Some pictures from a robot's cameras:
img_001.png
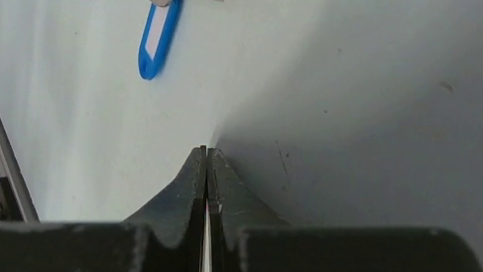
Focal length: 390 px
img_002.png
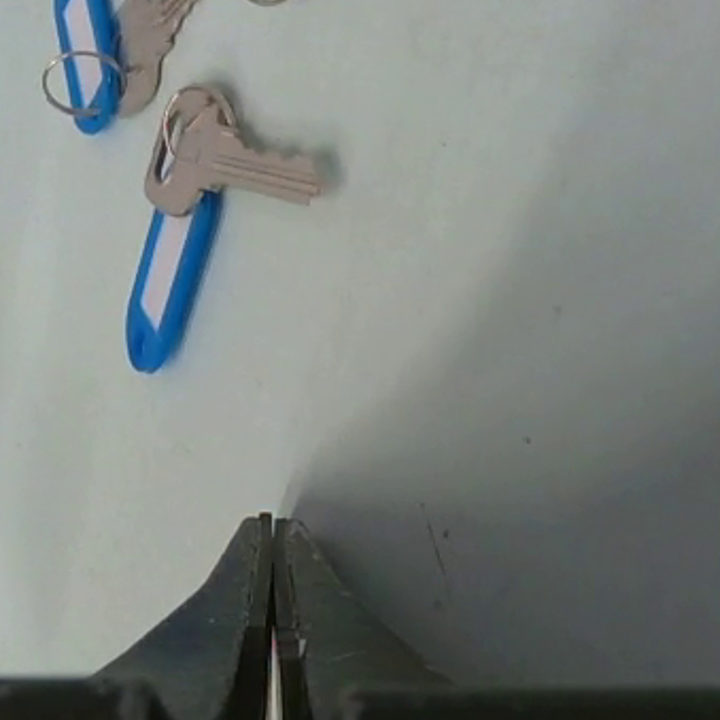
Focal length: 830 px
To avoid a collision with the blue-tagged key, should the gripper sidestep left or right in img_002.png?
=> right
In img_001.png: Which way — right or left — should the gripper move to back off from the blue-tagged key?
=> right
